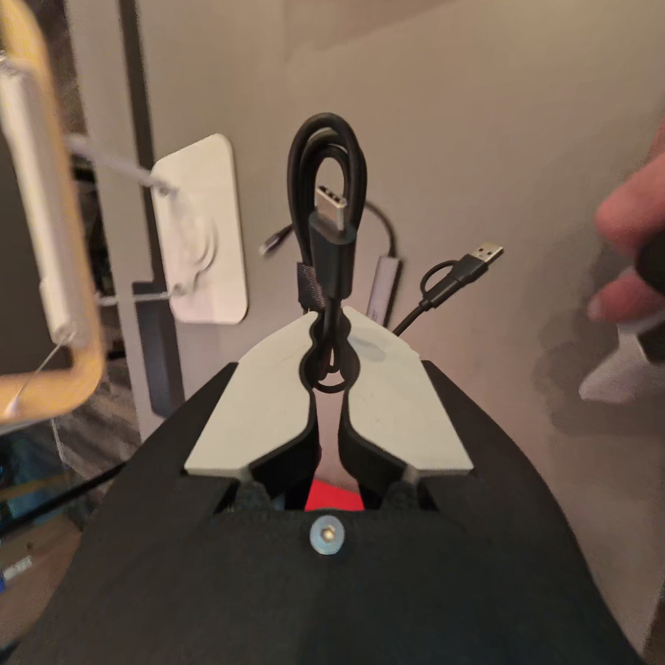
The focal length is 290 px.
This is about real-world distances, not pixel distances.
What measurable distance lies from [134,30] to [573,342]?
62.6cm

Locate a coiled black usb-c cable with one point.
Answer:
[326, 168]

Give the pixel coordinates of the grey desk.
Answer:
(468, 123)

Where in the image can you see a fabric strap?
[309, 286]

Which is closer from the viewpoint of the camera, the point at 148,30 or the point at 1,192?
the point at 1,192

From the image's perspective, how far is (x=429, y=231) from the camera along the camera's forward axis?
9.78 inches

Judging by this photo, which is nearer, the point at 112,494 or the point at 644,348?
the point at 112,494

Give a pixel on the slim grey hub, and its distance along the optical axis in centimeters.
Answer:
(382, 286), 27.1 centimeters

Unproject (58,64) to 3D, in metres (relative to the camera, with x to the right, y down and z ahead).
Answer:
(-1.692, -1.655, 1.772)

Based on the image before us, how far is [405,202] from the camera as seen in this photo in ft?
0.83

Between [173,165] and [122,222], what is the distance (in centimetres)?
17.7

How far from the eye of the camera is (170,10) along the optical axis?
34.7 cm

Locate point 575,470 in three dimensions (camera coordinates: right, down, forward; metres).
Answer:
(0.191, 0.109, 0.226)

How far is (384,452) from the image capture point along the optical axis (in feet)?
0.22

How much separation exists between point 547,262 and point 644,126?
0.289 ft

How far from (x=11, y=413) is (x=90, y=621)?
0.33m

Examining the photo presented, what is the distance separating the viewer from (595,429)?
21.5cm

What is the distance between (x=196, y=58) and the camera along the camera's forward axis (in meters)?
0.34

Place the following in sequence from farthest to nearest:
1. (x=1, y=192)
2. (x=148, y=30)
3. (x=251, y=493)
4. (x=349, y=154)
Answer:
(x=148, y=30), (x=1, y=192), (x=349, y=154), (x=251, y=493)

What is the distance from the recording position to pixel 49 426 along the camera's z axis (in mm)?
3293

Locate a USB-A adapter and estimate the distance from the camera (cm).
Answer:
(487,253), 14.3 cm

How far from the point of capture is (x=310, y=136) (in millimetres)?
104
